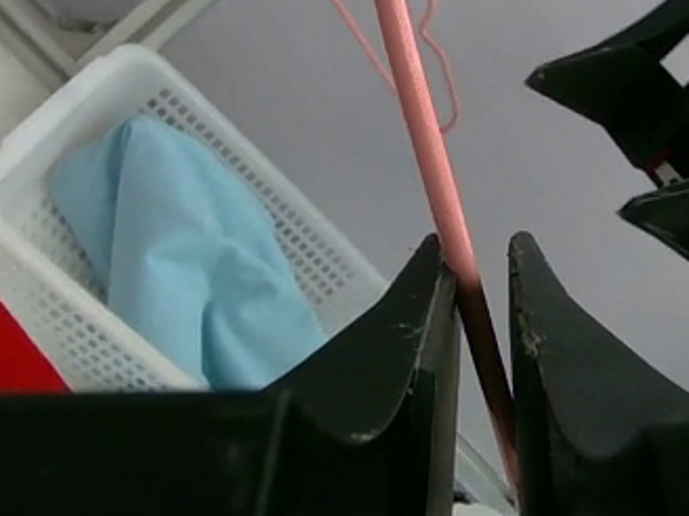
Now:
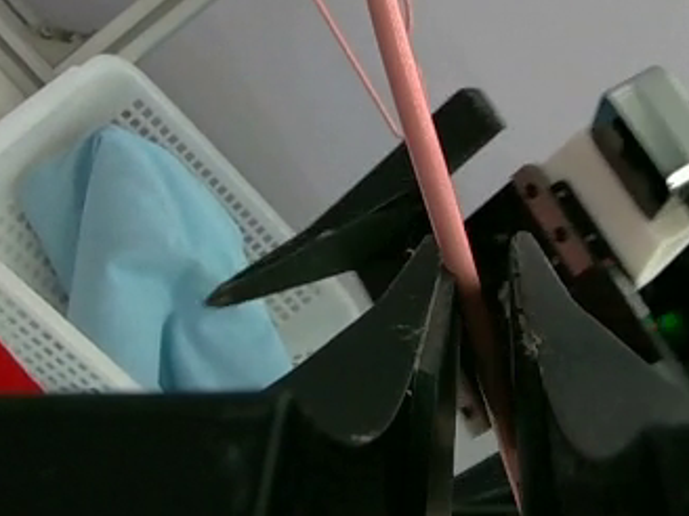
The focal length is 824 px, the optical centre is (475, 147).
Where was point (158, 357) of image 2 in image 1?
[200, 345]
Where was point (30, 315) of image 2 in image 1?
[74, 308]
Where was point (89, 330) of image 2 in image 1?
[131, 320]
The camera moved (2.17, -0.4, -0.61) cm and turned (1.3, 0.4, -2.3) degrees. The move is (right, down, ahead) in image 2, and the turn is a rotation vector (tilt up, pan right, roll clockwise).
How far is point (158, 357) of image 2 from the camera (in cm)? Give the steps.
Match in image 1: (200, 345)
Lens distortion: small
Without the rotation = (200, 345) rotated by (-1.3, -0.4, 2.3) degrees = (184, 354)
Shift in x = 184 − 158 = 26 px
Pixels from centre = 184 − 475 = -291 px
Depth = (focal length × move right − pixels from centre × move ahead) / shift = (824 × 2.17 − (-291) × (-0.61)) / 26 = (1788.08 − 177.51) / 26 = 1610.57 / 26 = 61.9 cm
